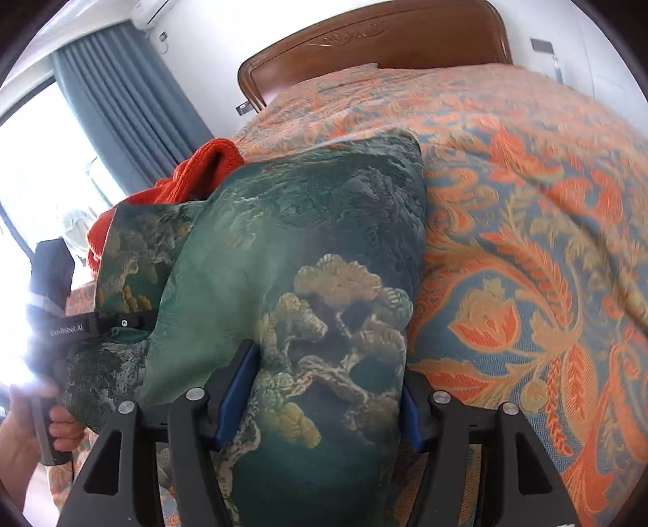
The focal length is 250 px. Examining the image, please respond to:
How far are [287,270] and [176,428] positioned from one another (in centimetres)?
7.9

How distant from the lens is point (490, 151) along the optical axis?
0.190 metres

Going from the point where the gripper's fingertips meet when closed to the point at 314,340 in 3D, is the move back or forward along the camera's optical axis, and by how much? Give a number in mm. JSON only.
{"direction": "back", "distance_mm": 36}

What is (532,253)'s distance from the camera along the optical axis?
0.120 meters

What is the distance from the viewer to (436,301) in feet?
0.442

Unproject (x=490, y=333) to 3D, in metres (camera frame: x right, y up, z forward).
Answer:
(0.090, -0.028, 0.110)

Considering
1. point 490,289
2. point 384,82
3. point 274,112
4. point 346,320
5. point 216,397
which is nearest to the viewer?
point 216,397

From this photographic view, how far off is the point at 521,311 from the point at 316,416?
0.407 ft

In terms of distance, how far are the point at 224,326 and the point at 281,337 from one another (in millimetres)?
41

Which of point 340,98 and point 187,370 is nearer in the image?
point 187,370

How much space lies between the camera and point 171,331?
0.436ft

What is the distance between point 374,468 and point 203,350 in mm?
102

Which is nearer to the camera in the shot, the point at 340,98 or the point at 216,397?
the point at 216,397

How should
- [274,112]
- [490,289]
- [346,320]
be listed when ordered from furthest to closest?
1. [274,112]
2. [490,289]
3. [346,320]

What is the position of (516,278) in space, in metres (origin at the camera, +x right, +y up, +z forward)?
(0.121, 0.002, 0.121)

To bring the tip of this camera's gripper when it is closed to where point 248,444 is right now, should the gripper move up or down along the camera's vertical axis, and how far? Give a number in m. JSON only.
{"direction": "down", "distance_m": 0.024}

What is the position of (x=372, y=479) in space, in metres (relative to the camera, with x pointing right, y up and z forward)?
(0.019, -0.073, 0.070)

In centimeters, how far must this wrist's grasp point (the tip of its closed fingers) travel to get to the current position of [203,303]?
7.4

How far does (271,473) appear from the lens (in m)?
0.070

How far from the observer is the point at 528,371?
8.9cm

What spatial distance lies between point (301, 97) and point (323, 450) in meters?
1.292

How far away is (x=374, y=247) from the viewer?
0.361ft

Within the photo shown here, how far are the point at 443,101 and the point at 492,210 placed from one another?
1.528ft

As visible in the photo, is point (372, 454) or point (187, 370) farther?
point (187, 370)

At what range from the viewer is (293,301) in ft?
0.342

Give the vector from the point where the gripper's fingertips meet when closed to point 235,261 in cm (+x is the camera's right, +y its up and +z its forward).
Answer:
(-4.9, 4.8, 0.5)

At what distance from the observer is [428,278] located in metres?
0.146
